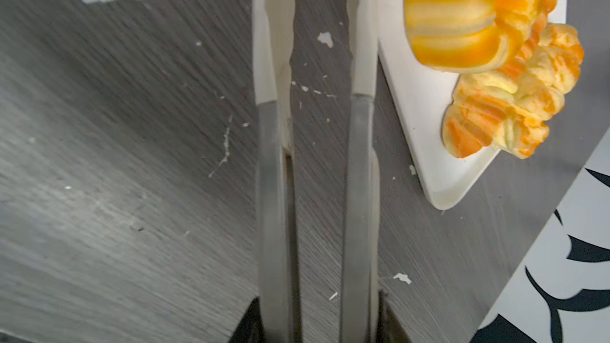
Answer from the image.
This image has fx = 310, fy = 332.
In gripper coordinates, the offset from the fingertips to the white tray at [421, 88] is 78mm right, 13mm up and 158mm forward.
